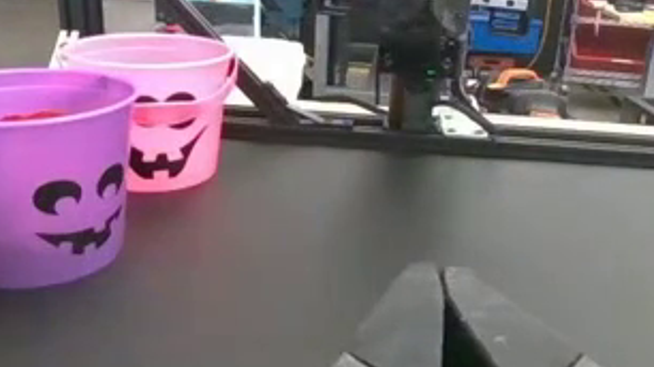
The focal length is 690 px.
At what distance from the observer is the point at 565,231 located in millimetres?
565

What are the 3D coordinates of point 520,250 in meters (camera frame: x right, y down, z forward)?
(0.151, 0.052, 0.528)

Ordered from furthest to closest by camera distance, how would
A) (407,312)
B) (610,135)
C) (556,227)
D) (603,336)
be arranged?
(610,135) > (556,227) > (603,336) > (407,312)

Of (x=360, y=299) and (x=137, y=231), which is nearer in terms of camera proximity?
(x=360, y=299)

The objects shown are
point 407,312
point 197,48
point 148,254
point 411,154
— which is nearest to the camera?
point 407,312

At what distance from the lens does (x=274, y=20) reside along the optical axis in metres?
2.69

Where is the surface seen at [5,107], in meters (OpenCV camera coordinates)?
(-0.233, -0.055, 0.522)

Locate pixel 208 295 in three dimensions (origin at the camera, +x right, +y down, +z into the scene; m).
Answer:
(-0.075, 0.073, 0.456)

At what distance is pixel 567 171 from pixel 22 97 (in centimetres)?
50.5

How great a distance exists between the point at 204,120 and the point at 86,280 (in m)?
0.19

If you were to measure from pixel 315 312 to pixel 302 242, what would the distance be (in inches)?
3.98

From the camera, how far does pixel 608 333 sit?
424 mm

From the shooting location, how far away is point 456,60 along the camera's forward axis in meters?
0.73

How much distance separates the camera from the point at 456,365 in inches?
3.33

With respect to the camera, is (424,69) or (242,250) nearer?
(242,250)

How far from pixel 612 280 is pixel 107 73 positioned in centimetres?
40.1

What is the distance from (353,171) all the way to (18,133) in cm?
33.6

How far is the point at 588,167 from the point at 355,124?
25.6cm

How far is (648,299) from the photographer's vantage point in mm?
464

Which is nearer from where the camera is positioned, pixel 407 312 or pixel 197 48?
pixel 407 312

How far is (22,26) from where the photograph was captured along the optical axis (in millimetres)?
4269

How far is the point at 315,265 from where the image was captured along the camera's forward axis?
49.7 centimetres

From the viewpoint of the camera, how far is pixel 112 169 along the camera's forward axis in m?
0.46
